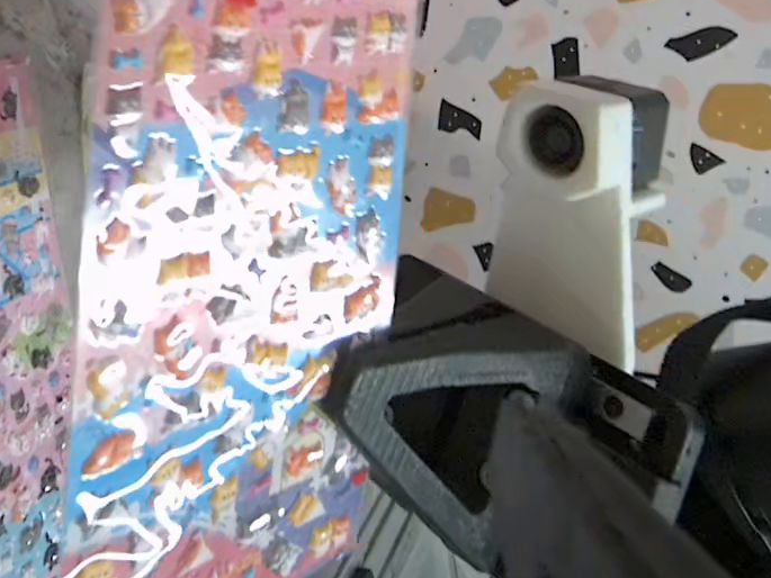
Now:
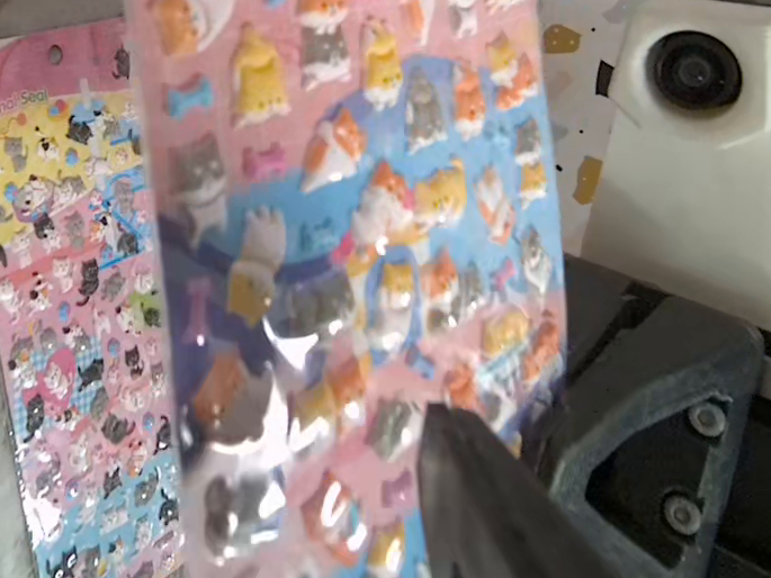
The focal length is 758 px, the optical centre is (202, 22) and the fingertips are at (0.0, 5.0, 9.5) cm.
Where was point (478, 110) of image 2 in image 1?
[340, 118]
